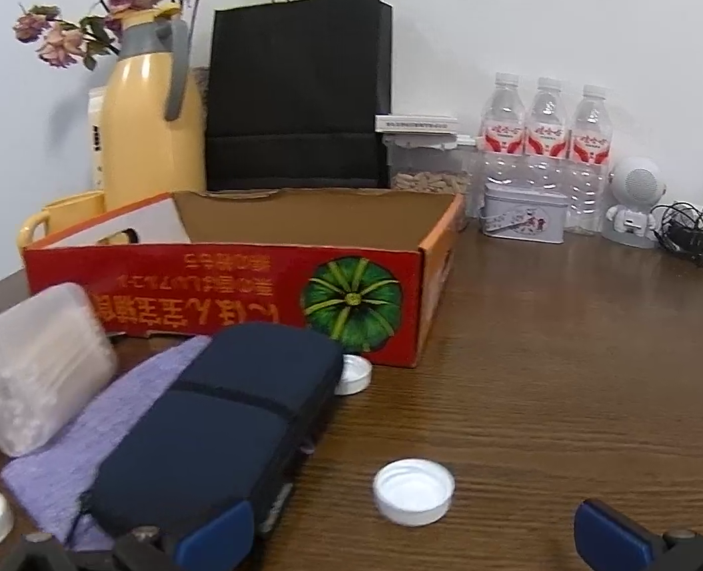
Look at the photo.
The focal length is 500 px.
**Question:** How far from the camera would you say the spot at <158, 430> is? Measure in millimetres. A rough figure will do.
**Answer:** Around 181 mm.

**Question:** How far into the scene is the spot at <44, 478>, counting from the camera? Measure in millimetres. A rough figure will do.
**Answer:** About 174 mm.

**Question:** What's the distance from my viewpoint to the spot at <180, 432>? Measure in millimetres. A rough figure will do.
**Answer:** Close to 180 mm.

